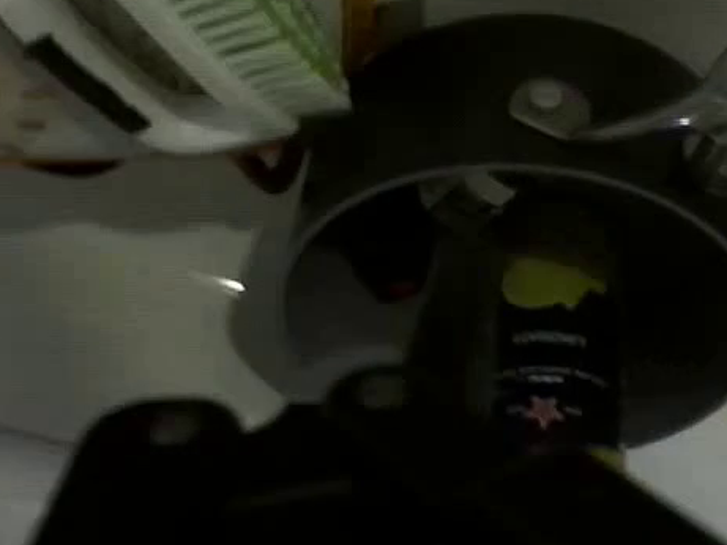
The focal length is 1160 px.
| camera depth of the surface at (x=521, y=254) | 40.2 cm |
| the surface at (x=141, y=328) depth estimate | 50.4 cm |
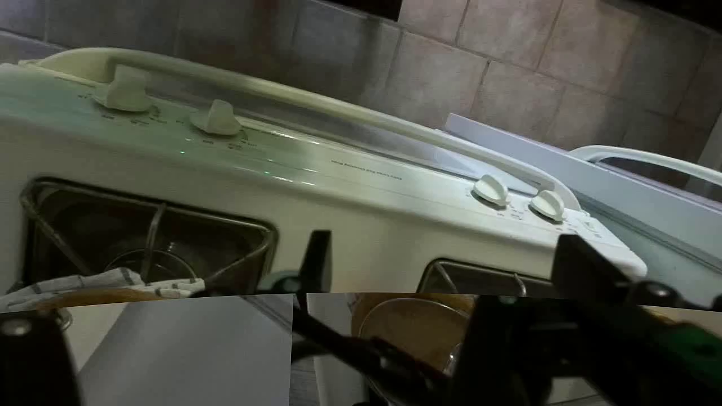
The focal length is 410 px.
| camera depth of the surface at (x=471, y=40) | 121.1 cm |
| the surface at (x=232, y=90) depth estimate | 49.2 cm |
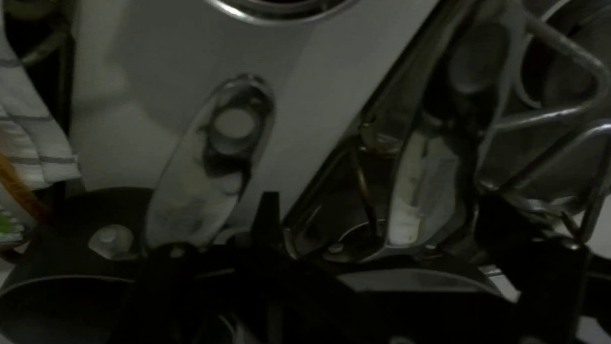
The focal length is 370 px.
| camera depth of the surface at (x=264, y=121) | 11.2 cm |
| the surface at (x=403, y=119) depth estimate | 25.9 cm |
